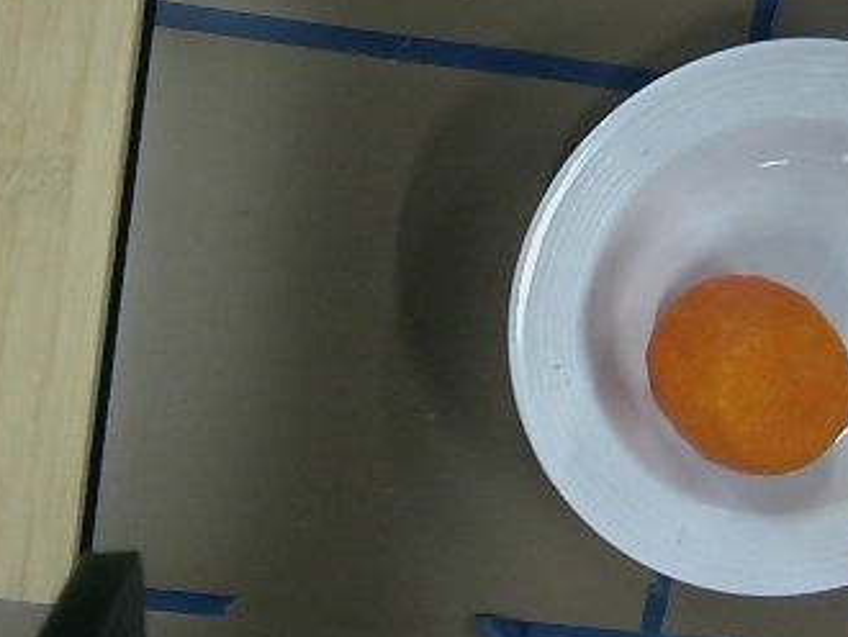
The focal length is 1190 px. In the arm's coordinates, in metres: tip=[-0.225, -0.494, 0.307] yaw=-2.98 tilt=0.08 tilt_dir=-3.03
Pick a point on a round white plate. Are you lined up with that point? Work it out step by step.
Round white plate: at (836, 170)
Where the gripper would land: (376, 227)
Error right in the image ≈ 0.180 m
Error up in the image ≈ 0.019 m
Image right, in the arm's axes = (cos(yaw), sin(yaw)) = (cos(-2.98), sin(-2.98)) = (-0.987, -0.161)
Image up, in the arm's axes = (-sin(yaw), cos(yaw)) = (0.161, -0.987)
Move = error right × image right + error up × image up = 0.180 × (-0.987, -0.161) + 0.019 × (0.161, -0.987) = (-0.175, -0.048) m
New position = tip + move = (-0.225, -0.494) + (-0.175, -0.048) = (-0.400, -0.542) m
Distance to move = √((-0.175)² + (-0.048)²) = 0.181 m
Lined up (within 0.02 m)? 0.181 ≥ 0.02, so no
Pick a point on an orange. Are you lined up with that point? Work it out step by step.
Orange: at (749, 363)
Where the gripper would land: (376, 227)
Error right in the image ≈ 0.129 m
Error up in the image ≈ -0.043 m
Image right, in the arm's axes = (cos(yaw), sin(yaw)) = (cos(-2.98), sin(-2.98)) = (-0.987, -0.161)
Image up, in the arm's axes = (-sin(yaw), cos(yaw)) = (0.161, -0.987)
Move = error right × image right + error up × image up = 0.129 × (-0.987, -0.161) + (-0.043) × (0.161, -0.987) = (-0.134, 0.022) m
New position = tip + move = (-0.225, -0.494) + (-0.134, 0.022) = (-0.359, -0.472) m
Distance to move = √((-0.134)² + 0.022²) = 0.136 m
Lined up (within 0.02 m)? 0.136 ≥ 0.02, so no
